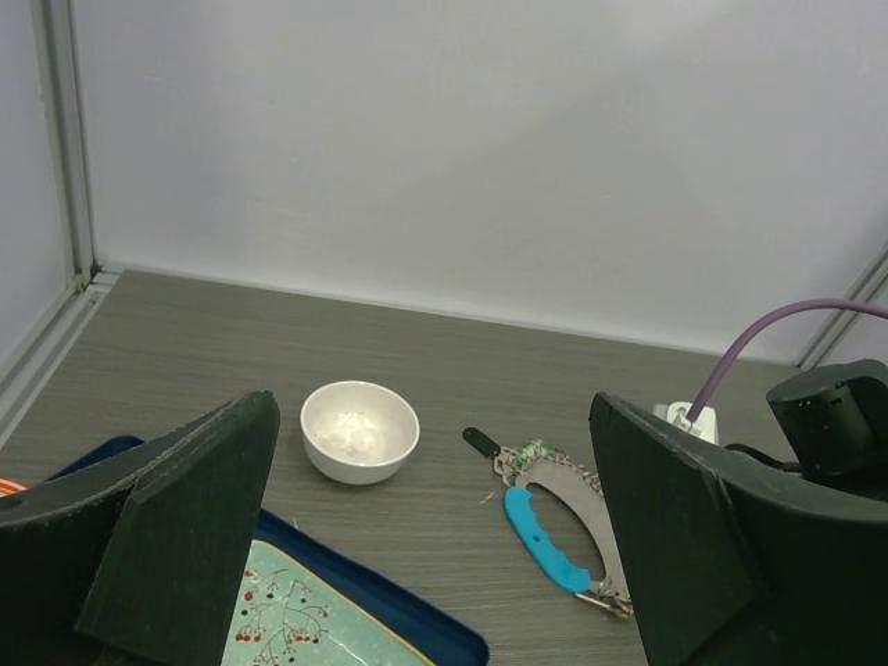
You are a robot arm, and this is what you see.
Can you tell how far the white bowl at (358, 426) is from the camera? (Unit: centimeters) around 54.0 cm
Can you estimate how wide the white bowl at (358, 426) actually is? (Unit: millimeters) around 105 mm
